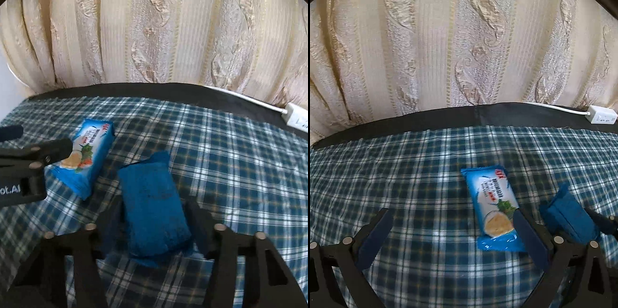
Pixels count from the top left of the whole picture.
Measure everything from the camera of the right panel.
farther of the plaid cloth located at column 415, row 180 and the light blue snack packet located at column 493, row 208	the plaid cloth
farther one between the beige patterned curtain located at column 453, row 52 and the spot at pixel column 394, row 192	the beige patterned curtain located at column 453, row 52
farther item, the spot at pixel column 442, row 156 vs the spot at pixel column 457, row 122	the spot at pixel column 457, row 122
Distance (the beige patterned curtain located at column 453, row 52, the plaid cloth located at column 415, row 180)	223 mm
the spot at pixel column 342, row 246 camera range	44 mm
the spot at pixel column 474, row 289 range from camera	95 mm
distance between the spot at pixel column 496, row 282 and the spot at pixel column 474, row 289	22 mm
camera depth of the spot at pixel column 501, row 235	117 mm
